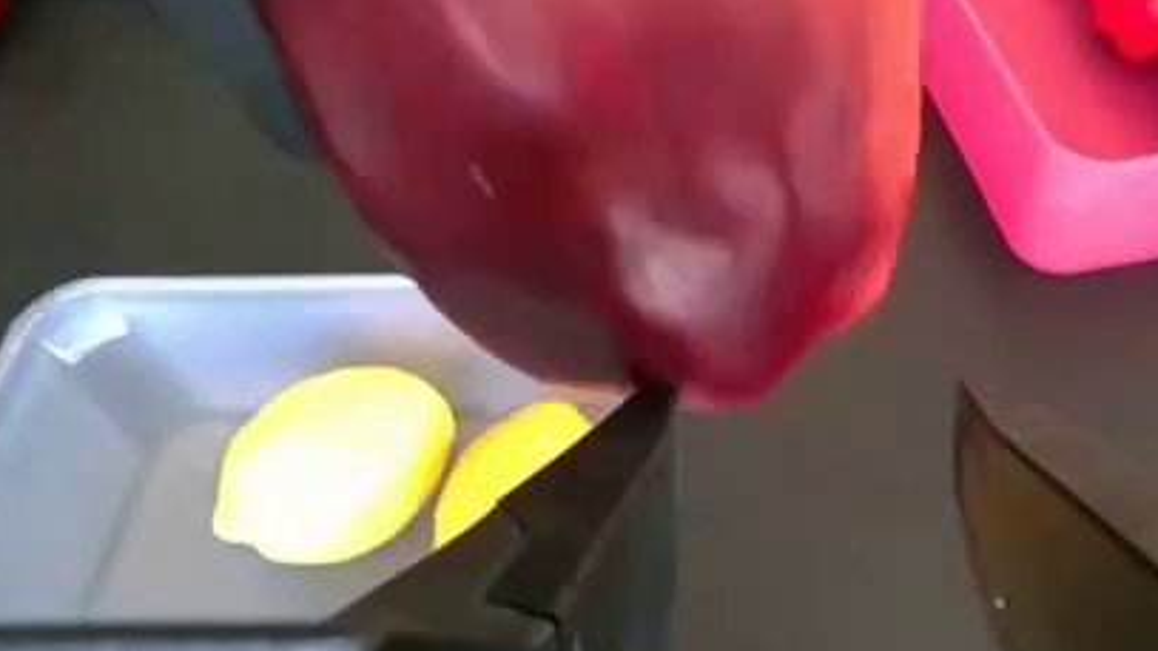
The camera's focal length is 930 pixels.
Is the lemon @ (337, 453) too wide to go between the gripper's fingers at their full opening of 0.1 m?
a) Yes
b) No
b
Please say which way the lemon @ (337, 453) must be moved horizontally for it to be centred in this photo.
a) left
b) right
b
